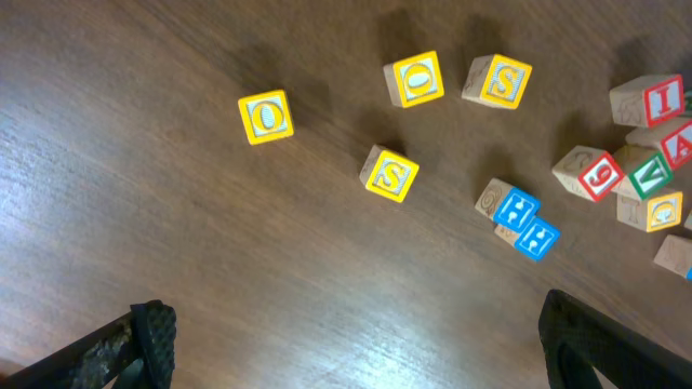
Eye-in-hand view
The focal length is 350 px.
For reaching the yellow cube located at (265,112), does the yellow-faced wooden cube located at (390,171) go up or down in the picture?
up

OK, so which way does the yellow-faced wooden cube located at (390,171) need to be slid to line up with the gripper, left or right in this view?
left

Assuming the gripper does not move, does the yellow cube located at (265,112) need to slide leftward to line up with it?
no

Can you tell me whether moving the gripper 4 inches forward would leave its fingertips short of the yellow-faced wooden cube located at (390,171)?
yes

